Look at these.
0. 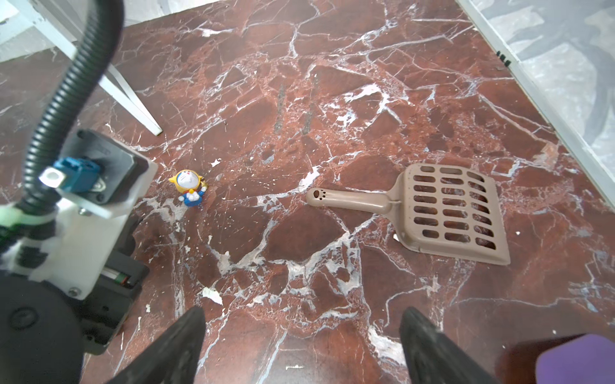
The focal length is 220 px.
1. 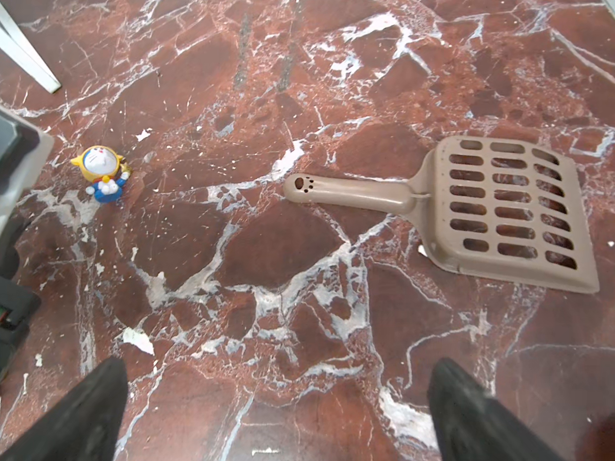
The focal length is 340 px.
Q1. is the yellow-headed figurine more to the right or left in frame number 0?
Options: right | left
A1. left

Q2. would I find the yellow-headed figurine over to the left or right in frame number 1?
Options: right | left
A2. left

